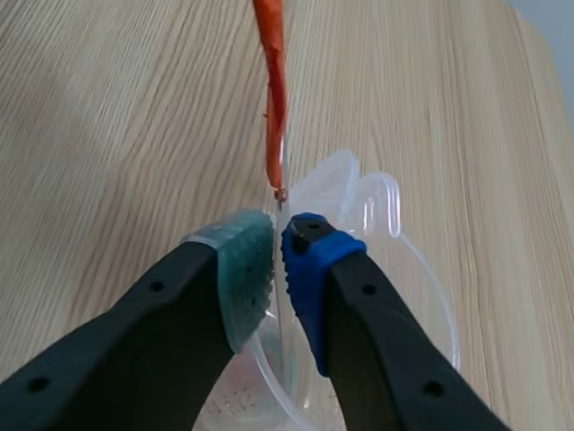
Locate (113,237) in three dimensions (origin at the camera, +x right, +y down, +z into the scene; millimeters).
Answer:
(-79, 10, 234)

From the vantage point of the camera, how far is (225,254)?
104 mm

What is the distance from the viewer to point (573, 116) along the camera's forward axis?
856mm

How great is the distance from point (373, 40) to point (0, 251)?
1.093 ft

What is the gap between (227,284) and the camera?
106mm

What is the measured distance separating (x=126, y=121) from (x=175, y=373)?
201 millimetres

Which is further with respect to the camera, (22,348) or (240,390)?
(240,390)

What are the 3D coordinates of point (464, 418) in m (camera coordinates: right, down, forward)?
(0.022, 0.025, 0.059)

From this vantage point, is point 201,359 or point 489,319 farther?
point 489,319

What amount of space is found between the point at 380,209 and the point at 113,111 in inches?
5.92

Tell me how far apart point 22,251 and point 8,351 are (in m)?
0.041

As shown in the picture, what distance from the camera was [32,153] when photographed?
232mm

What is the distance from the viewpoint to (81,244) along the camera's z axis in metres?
0.225

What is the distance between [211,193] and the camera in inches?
10.70

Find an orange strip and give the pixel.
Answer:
(273, 69)

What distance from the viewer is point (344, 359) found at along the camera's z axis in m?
0.087

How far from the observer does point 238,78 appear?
0.319 metres

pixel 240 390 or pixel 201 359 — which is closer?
pixel 201 359
